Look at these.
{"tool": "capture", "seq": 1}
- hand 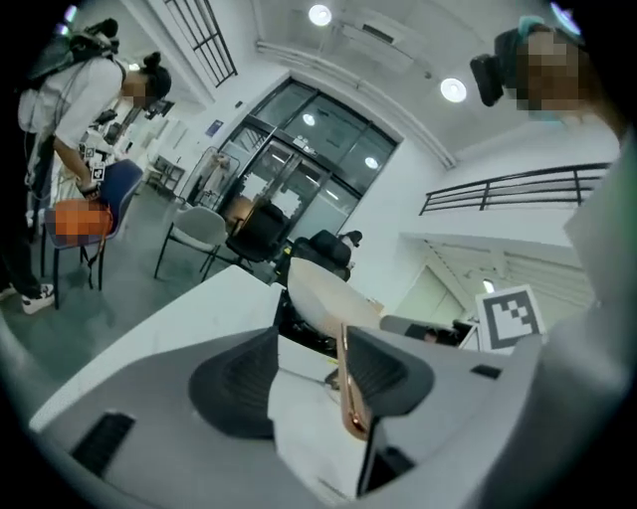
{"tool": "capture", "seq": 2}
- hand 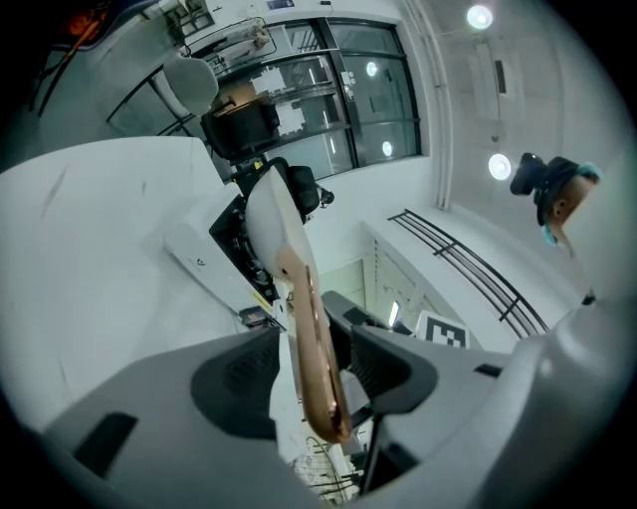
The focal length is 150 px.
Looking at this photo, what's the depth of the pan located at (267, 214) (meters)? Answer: 0.22 m.
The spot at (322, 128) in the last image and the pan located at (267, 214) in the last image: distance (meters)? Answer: 3.22 m.
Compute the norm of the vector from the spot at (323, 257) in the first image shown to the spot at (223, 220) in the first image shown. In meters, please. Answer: 0.83 m.
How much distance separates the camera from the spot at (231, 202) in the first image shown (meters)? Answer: 2.97 m.
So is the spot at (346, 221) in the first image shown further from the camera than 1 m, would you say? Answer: Yes.
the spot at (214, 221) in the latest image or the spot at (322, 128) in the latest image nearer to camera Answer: The spot at (214, 221) in the latest image.
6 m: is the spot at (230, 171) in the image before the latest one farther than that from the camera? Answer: No.
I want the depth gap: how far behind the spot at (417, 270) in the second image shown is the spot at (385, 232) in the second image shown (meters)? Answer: 0.85 m.
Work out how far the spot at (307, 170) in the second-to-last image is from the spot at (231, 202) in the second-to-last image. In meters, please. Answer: 1.81 m.
